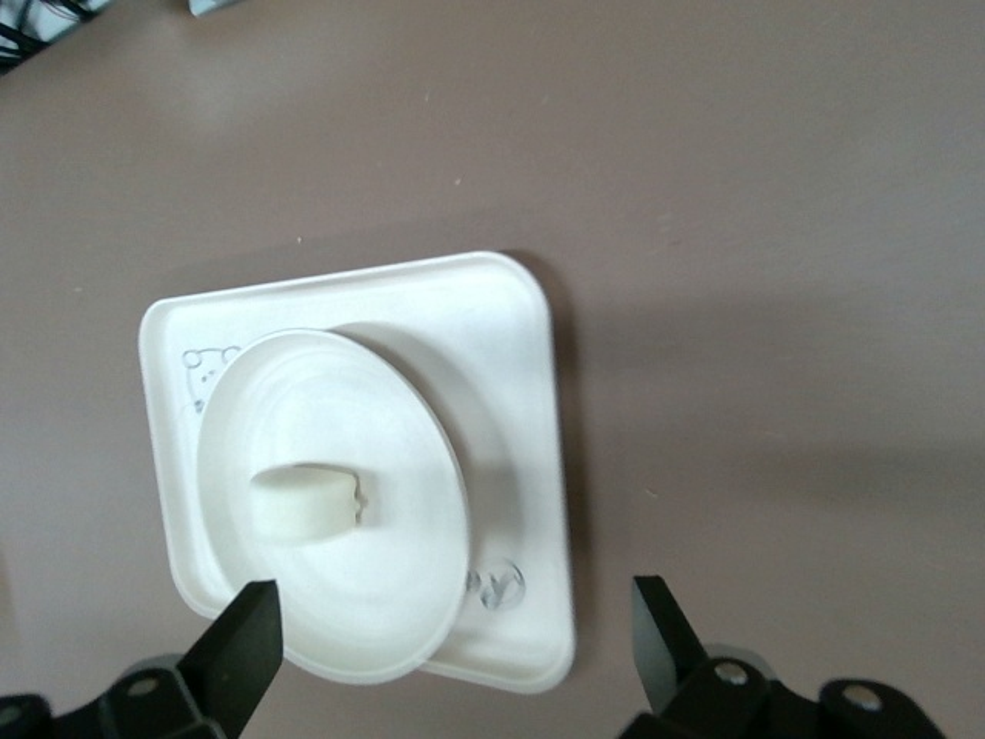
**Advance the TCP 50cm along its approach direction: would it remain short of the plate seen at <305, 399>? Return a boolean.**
false

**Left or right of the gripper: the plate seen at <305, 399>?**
left

